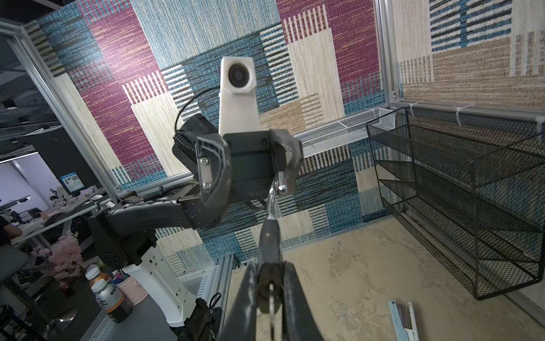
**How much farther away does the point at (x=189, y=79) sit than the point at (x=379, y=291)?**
Roughly 8.7 cm.

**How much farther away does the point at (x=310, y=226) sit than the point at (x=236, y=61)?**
Roughly 61.9 cm.

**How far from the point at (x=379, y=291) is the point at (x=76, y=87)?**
The distance is about 106.2 cm.

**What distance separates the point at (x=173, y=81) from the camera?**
60.9 cm, roughly.

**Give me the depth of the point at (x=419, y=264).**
54.8 cm.

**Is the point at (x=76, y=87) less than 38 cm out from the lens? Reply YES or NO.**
NO.

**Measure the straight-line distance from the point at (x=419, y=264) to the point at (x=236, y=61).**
I get 68.4 cm.

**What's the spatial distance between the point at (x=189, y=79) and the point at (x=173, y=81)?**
5.0 cm

